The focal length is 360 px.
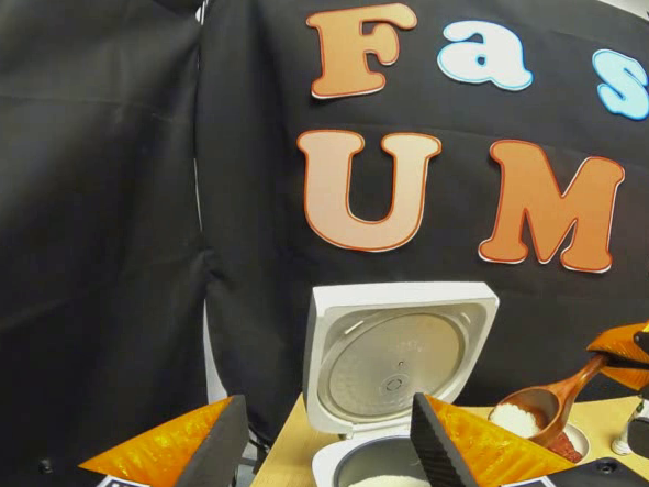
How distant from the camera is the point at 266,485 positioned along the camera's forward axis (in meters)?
0.465

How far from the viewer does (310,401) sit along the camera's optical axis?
15.67 inches

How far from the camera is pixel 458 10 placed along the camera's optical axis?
680 mm

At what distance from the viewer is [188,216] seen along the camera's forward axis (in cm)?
87.0

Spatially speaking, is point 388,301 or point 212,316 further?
point 212,316

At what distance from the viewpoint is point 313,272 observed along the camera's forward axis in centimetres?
89.8

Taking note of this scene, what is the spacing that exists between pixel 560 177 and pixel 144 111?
97.8 centimetres

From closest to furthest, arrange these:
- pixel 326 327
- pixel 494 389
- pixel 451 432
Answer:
1. pixel 451 432
2. pixel 326 327
3. pixel 494 389

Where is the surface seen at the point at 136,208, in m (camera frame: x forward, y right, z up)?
(0.683, -0.408, 0.090)

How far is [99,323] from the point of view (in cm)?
56.4

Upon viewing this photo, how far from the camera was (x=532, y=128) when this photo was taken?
684 mm

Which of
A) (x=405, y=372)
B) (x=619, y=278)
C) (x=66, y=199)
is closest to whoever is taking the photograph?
(x=405, y=372)

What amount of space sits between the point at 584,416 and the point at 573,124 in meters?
0.814

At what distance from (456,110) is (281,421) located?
3.812ft

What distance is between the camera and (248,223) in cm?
92.0

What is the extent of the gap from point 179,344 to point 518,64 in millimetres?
1181

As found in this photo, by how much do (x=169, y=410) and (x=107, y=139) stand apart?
2.435 ft

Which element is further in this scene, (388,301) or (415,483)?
(415,483)

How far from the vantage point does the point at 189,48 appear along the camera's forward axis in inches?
31.59

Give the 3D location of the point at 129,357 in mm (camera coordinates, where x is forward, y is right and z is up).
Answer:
(634, -423, -274)

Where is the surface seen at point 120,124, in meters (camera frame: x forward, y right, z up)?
(0.609, -0.428, 0.288)

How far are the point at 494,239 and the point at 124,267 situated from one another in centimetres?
81.9

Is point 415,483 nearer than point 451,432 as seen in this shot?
No
